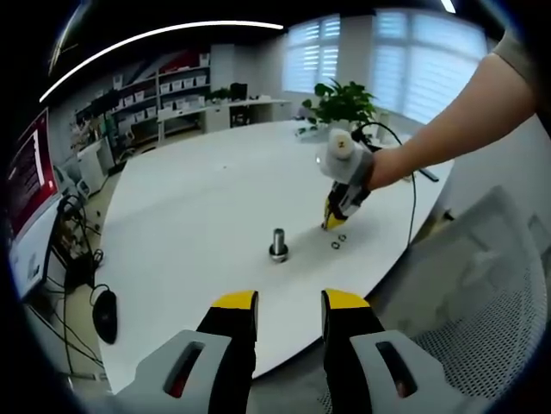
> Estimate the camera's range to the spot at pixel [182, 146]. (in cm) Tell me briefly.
Close to 87.5 centimetres.
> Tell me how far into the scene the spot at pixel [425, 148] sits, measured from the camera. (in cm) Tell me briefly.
Maybe 20.6 centimetres.
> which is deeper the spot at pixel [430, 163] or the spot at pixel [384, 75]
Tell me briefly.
The spot at pixel [384, 75] is further away.
